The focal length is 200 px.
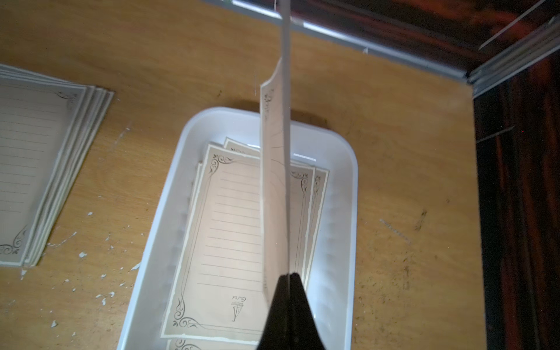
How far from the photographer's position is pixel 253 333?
274 mm

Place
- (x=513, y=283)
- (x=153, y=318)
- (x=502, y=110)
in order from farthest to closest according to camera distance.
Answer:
(x=502, y=110) > (x=513, y=283) > (x=153, y=318)

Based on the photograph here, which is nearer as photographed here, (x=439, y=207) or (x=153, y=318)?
(x=153, y=318)

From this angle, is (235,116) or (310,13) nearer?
(235,116)

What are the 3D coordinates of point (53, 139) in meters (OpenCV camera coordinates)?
(-0.351, -0.048, 0.298)

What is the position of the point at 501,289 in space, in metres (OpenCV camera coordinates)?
(0.380, 0.190, 0.341)

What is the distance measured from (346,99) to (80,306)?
515 millimetres

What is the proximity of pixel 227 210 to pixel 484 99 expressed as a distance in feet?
1.95

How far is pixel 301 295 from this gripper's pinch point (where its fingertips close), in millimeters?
20

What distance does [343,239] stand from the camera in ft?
0.88

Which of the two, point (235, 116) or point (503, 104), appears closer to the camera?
point (235, 116)

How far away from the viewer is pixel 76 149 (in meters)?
0.30

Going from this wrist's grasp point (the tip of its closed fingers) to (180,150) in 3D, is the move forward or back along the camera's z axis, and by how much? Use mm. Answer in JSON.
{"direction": "forward", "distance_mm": 156}

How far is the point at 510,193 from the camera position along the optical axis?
362 millimetres

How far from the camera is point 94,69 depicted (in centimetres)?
33.4

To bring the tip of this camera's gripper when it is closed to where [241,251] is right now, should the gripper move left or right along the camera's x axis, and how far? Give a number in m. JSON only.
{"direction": "left", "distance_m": 0.064}

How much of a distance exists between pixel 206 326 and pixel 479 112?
65.7 centimetres

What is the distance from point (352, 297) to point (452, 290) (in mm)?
230

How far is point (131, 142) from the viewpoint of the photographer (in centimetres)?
31.6

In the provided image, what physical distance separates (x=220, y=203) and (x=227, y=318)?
0.15m

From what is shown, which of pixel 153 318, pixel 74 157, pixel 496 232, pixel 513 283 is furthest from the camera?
pixel 496 232

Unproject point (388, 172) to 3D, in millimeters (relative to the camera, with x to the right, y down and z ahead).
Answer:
(198, -2, 368)

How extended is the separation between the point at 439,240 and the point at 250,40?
50.1cm

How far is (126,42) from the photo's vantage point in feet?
1.16

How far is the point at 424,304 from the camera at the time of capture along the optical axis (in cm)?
32.0

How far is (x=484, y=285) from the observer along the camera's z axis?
344 mm

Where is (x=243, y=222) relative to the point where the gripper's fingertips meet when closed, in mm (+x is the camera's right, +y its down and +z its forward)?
(-63, 22, 212)
